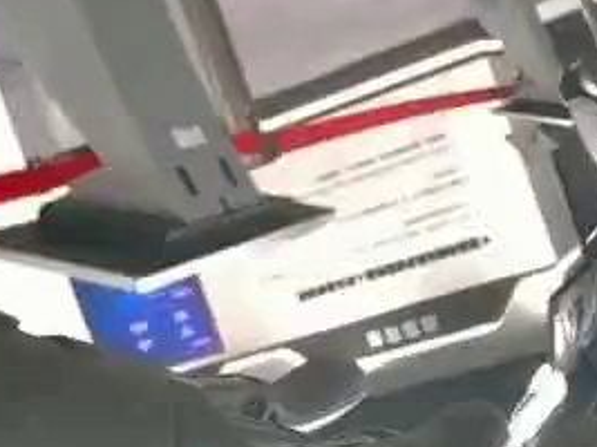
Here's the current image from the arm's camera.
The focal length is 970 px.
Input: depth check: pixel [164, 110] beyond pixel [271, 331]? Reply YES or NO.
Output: NO
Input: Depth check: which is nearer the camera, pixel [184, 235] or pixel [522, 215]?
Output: pixel [184, 235]
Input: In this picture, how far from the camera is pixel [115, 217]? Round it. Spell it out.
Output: one hundred forty-one centimetres
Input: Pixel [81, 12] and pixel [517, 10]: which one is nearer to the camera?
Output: pixel [81, 12]
